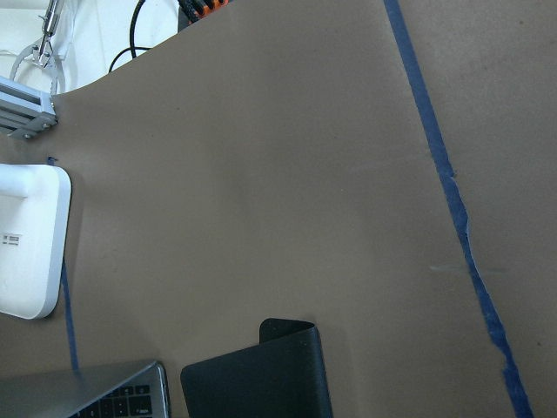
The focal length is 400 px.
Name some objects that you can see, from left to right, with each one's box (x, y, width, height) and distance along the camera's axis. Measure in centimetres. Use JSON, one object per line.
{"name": "white plastic tray", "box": [0, 164, 71, 155], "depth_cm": 44.5}
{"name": "black leather wallet", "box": [181, 319, 151, 99], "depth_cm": 31.6}

